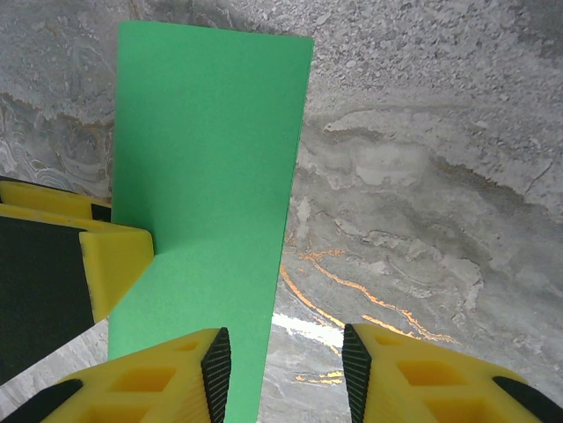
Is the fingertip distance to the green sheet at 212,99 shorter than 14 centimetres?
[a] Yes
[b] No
a

